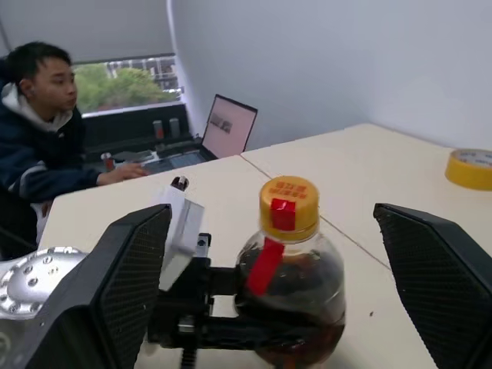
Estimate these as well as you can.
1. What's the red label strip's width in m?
0.011
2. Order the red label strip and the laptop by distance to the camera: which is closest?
red label strip
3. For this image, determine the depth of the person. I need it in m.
0.962
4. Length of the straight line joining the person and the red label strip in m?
1.065
